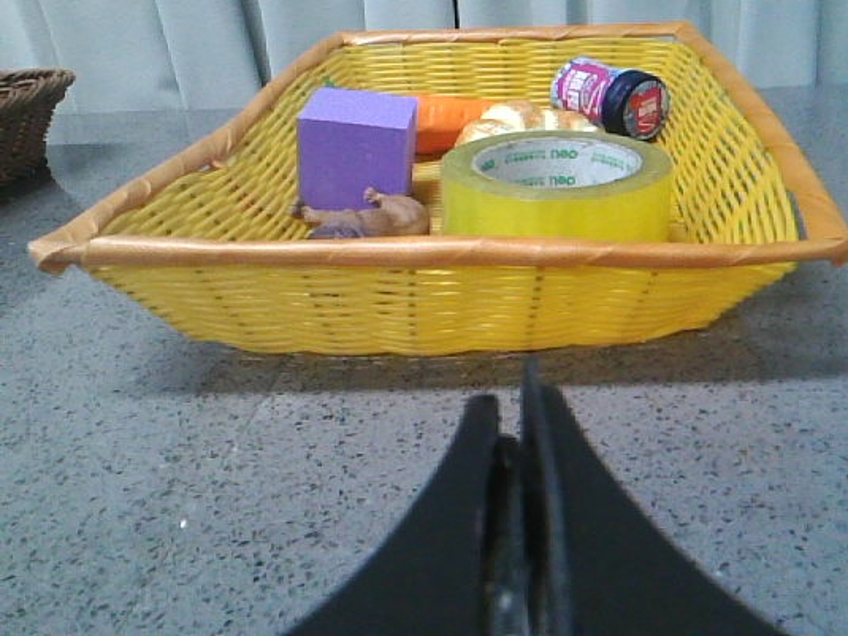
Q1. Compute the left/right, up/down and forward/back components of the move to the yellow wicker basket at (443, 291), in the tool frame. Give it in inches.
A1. Left by 1.0 in, down by 1.9 in and forward by 6.5 in.

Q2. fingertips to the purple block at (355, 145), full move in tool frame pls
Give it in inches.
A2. Left by 3.4 in, down by 1.3 in and forward by 12.6 in.

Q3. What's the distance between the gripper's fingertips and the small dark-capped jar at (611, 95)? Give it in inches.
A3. Around 17.0 in.

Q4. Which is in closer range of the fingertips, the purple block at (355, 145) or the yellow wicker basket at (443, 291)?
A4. The yellow wicker basket.

